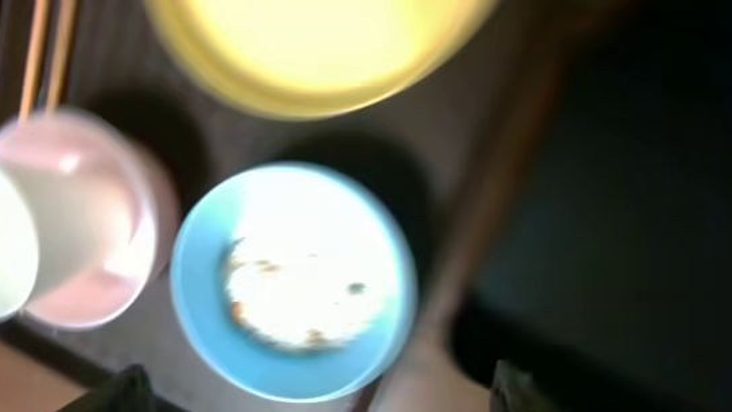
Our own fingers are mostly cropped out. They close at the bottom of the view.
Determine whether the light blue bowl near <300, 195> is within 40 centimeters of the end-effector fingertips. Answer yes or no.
yes
